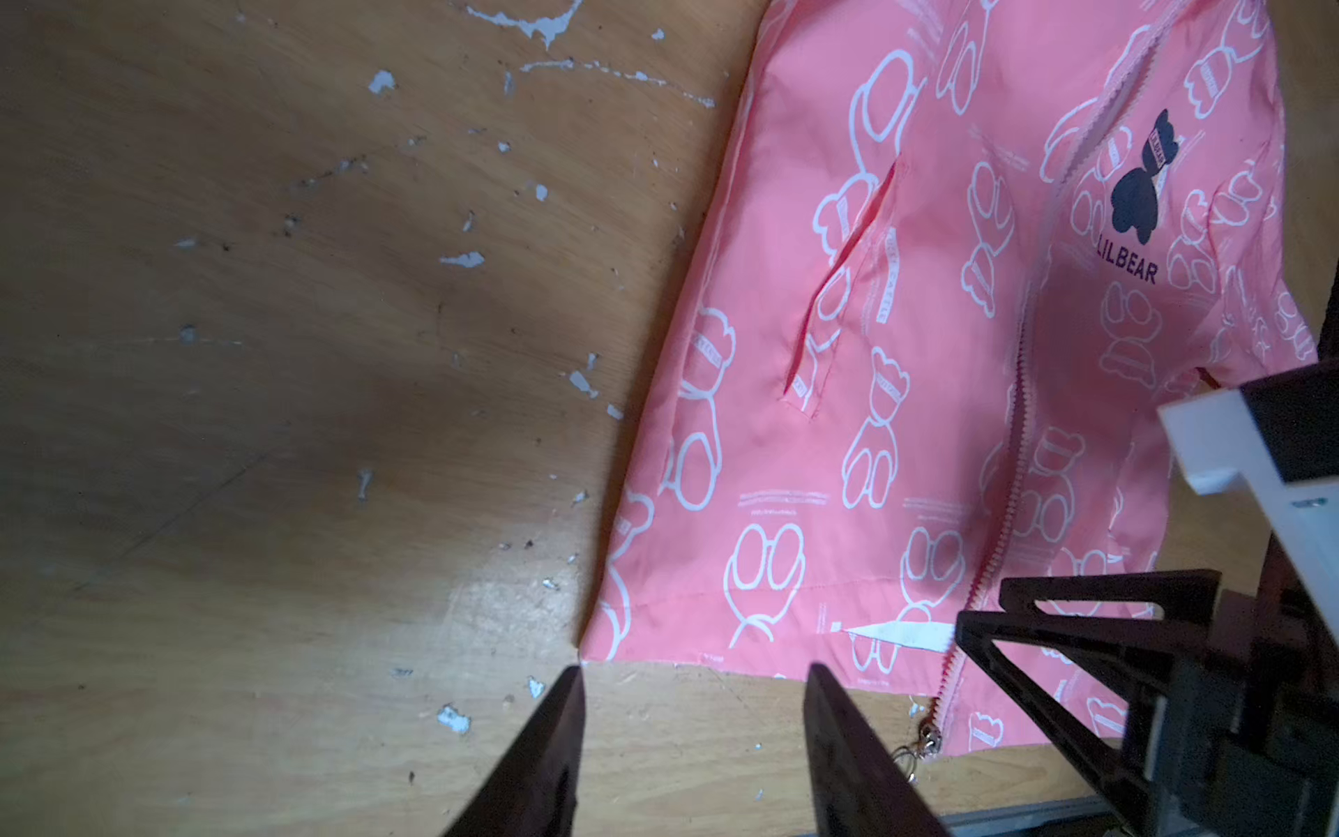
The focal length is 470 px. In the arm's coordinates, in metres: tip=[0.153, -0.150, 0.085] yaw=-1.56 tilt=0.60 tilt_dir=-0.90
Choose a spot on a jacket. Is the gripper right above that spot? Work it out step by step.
Jacket: at (870, 434)
Where the gripper would land: (572, 553)
Offset right in the picture ≈ 0.127 m
Offset up in the picture ≈ 0.031 m
Picture right, in the arm's axes = (cos(yaw), sin(yaw)) = (cos(-1.56), sin(-1.56)) = (0.011, -1.000)
Picture up, in the arm's axes = (-sin(yaw), cos(yaw)) = (1.000, 0.011)
Move = offset right × picture right + offset up × picture up = 0.127 × (0.011, -1.000) + 0.031 × (1.000, 0.011) = (0.032, -0.127) m
Goal = tip + move = (0.153, -0.150) + (0.032, -0.127) = (0.185, -0.277) m
Distance to move = √(0.032² + (-0.127)²) = 0.131 m
Lined up (within 0.02 m)? 0.131 ≥ 0.02, so no
